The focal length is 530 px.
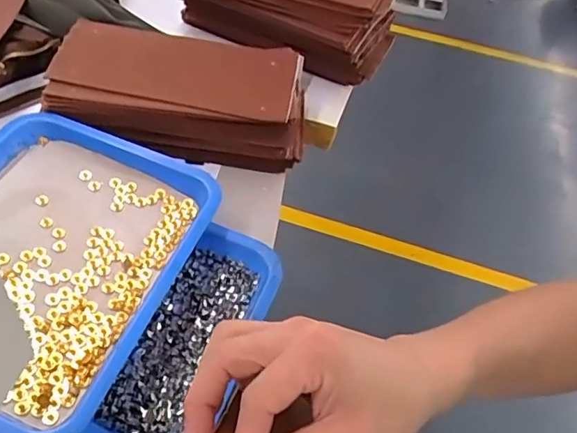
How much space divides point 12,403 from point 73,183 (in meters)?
0.214

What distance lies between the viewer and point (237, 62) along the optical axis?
1.955ft

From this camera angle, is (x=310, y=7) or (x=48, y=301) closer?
(x=48, y=301)

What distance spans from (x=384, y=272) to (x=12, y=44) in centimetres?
111.0

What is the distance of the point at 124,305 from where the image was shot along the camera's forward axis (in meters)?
0.408

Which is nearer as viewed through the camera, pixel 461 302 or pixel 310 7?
pixel 310 7

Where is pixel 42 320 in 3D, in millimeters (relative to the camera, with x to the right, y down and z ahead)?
(-190, 80, 384)

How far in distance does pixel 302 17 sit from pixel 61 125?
0.303 metres

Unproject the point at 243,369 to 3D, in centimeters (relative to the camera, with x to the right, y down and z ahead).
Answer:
(-2.5, 8.3, 28.3)

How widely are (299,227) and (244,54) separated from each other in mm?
885

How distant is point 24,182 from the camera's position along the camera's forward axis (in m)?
0.467

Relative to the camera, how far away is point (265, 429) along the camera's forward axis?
26.6 cm

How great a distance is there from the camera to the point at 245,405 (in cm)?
26.7

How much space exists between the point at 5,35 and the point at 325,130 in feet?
1.232

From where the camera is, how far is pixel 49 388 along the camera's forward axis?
352 mm

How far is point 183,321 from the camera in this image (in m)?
0.438

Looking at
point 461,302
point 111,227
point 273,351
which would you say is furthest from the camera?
point 461,302

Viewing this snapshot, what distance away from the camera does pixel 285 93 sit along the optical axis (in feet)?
1.975

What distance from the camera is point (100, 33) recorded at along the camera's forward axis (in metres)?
0.573

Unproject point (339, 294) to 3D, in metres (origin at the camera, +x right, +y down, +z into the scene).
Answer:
(0.135, 0.217, 1.486)

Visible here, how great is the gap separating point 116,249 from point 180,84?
0.832 ft

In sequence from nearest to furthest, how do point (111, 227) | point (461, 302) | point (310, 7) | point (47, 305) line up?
point (47, 305), point (111, 227), point (310, 7), point (461, 302)

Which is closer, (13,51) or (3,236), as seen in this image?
(3,236)
